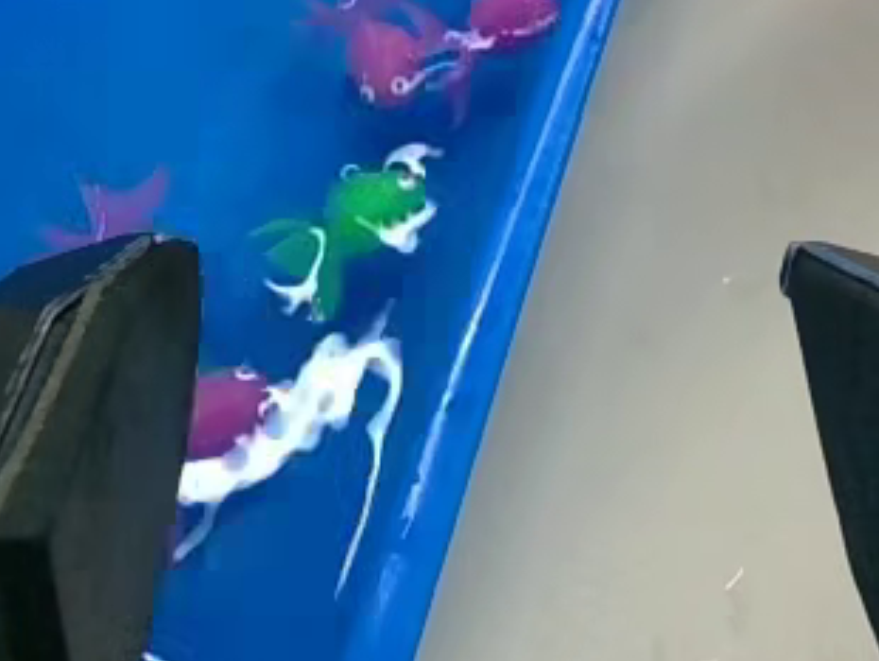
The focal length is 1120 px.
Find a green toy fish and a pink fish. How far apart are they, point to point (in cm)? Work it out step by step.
Green toy fish: at (378, 208), depth ≈ 24.1 cm
Pink fish: at (114, 208), depth ≈ 24.1 cm
Difference across the image ≈ 5.7 cm
Depth difference = 24.1 - 24.1 = 0.0 cm
Distance = √(difference across the image² + depth difference²) = √(5.7² + 0.0²) = 5.7 cm
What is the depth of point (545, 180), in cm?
19.7
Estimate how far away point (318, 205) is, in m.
0.245
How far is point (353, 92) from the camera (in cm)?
26.3
